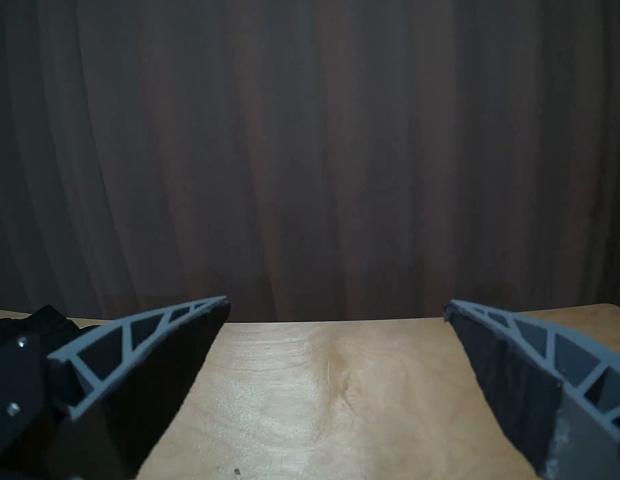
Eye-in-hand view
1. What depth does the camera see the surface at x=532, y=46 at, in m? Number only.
0.646
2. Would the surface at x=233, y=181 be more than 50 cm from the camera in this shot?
yes
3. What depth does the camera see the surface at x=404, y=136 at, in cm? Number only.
78.5
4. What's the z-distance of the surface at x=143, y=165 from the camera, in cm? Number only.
95.3
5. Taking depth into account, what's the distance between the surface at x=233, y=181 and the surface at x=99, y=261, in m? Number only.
0.566
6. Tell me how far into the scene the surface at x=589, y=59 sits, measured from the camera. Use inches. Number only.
24.6
